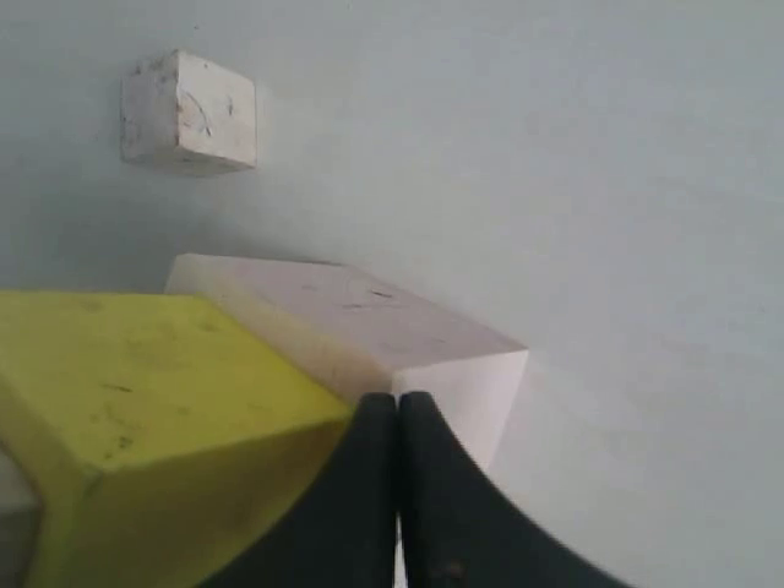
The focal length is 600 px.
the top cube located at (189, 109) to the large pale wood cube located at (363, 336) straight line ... 14.3cm
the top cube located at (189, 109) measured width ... 5.4cm
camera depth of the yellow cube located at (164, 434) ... 9.7cm
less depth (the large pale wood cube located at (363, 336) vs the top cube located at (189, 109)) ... The large pale wood cube
